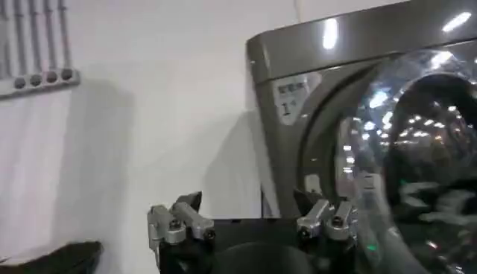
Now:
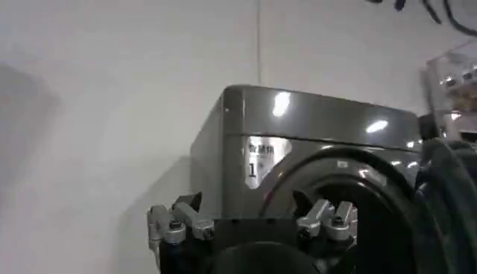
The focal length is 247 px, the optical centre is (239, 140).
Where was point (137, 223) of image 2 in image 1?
[219, 178]
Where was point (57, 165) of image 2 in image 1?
[147, 146]
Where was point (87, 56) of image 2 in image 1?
[139, 50]
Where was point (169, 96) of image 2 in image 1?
[214, 62]
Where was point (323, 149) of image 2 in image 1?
[356, 70]
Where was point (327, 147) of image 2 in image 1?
[360, 67]
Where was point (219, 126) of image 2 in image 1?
[250, 79]
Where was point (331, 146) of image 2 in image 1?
[364, 64]
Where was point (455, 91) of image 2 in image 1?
out of view
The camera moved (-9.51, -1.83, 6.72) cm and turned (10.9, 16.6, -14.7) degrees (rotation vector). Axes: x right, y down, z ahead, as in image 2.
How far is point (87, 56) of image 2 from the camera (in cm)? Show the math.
In image 1: (139, 50)
Lens distortion: small
Corrected for the turn = (139, 50) rotated by (-10.9, -16.6, 14.7) degrees = (78, 57)
Shift in x = 78 - 87 = -9 px, too small to triangulate
Depth by eye ≈ 135.6 cm
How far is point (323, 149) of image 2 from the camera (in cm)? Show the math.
In image 1: (356, 70)
Lens distortion: small
Corrected for the turn = (356, 70) rotated by (-10.9, -16.6, 14.7) degrees = (282, 142)
Shift in x = 282 - 323 = -41 px
Pixels from centre = 282 - 239 = 43 px
Depth = (focal length · move right - pixels from centre · move ahead) / shift = (247 · (-9.51) - 43 · 6.72) / (-41) = (-2348.97 - 288.96) / (-41) = -2637.93 / (-41) = 64.3 cm
